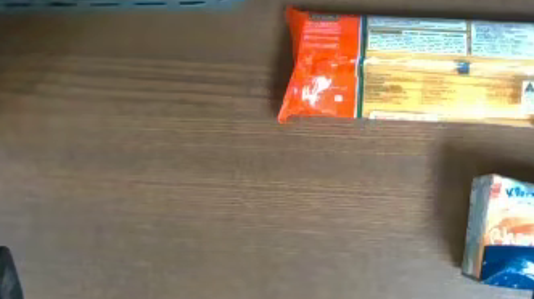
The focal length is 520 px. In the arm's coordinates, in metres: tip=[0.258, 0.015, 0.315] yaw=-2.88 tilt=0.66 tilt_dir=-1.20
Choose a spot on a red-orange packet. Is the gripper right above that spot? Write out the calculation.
Red-orange packet: at (476, 74)
Spot straight below the gripper: (314, 223)
Gap right in the picture ≈ 0.123 m
Gap up in the picture ≈ 0.111 m
Picture right, in the arm's axes = (cos(yaw), sin(yaw)) = (cos(-2.88), sin(-2.88)) = (-0.966, -0.259)
Picture up, in the arm's axes = (-sin(yaw), cos(yaw)) = (0.259, -0.966)
Move = gap right × picture right + gap up × picture up = 0.123 × (-0.966, -0.259) + 0.111 × (0.259, -0.966) = (-0.090, -0.139) m
Target = tip + move = (0.258, 0.015) + (-0.090, -0.139) = (0.168, -0.124) m
Length of the move = √((-0.090)² + (-0.139)²) = 0.166 m
Lined up (within 0.02 m)? 0.166 ≥ 0.02, so no
